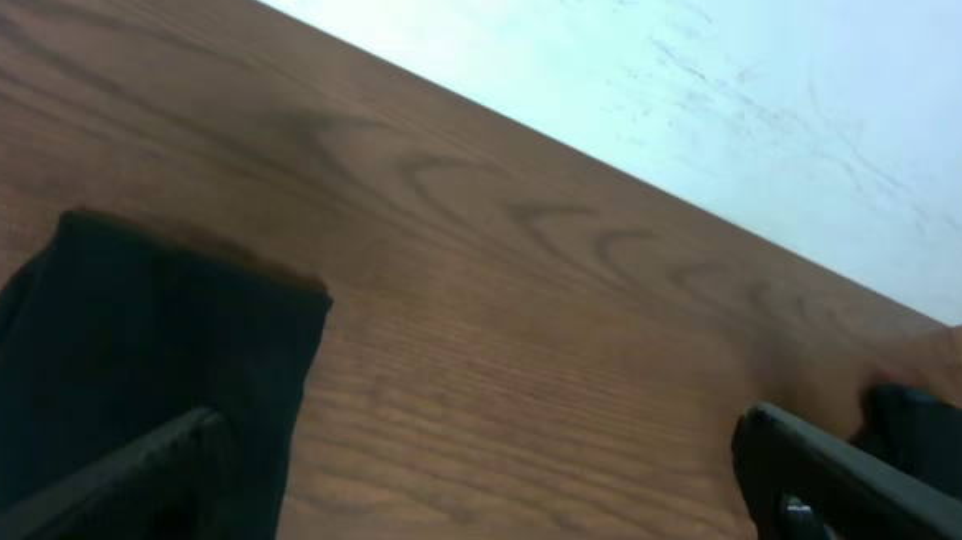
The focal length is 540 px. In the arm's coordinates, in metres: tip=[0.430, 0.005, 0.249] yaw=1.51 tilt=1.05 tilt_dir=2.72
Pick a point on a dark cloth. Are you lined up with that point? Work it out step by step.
Dark cloth: at (135, 331)
Where the gripper would land if it went straight down: (230, 490)
Error right in the image ≈ -0.064 m
Error up in the image ≈ 0.070 m
Image right, in the arm's axes = (cos(yaw), sin(yaw)) = (cos(1.51), sin(1.51)) = (0.061, 0.998)
Image up, in the arm's axes = (-sin(yaw), cos(yaw)) = (-0.998, 0.061)
Move = error right * image right + error up * image up = -0.064 * (0.061, 0.998) + 0.070 * (-0.998, 0.061) = (-0.074, -0.060) m
New position = tip + move = (0.430, 0.005) + (-0.074, -0.060) = (0.356, -0.055) m
Distance to move = sqrt((-0.074)^2 + (-0.060)^2) = 0.095 m
Lined up (within 0.02 m)? 0.095 >= 0.02, so no
